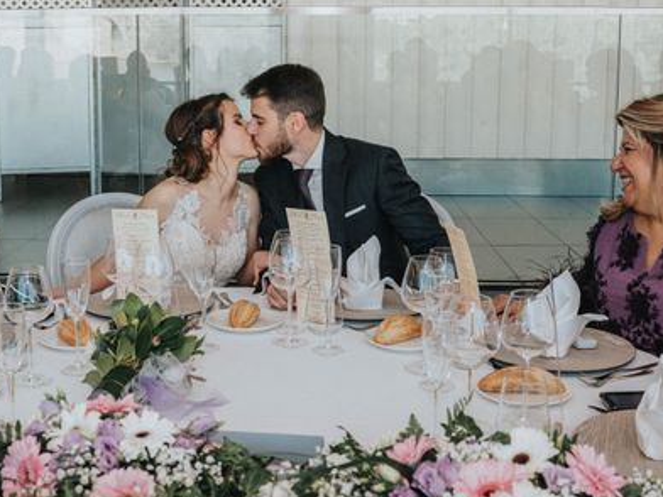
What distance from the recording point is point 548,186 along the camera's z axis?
5.70 metres

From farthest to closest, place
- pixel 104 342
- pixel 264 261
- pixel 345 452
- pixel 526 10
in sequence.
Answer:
pixel 526 10 > pixel 264 261 > pixel 104 342 > pixel 345 452

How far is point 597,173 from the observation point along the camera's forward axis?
529 centimetres

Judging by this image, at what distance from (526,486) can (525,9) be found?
4112 millimetres

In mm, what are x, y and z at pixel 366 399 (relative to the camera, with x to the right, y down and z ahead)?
(61, 270, 1886)

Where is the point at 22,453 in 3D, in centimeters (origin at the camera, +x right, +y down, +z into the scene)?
(-36, 24, 120)

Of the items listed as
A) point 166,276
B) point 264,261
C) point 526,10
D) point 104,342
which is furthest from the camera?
point 526,10

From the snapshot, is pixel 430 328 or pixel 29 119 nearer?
pixel 430 328

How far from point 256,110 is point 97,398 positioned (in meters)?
2.19

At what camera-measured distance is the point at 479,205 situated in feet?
18.2

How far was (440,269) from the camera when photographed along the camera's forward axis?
215 centimetres

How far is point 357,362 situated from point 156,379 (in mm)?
538

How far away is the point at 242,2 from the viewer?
6550 mm

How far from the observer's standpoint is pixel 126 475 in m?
1.15

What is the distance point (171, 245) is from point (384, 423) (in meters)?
1.57

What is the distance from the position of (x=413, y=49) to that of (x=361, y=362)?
124 inches

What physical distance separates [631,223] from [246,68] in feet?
8.80

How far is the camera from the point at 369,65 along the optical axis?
504cm

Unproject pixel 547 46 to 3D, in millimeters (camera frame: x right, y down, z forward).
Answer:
(1031, -969, 5010)

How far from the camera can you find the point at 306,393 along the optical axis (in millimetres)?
1919

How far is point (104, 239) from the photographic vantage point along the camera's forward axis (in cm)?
316

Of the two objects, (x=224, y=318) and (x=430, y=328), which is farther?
(x=224, y=318)

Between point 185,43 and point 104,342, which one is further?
point 185,43
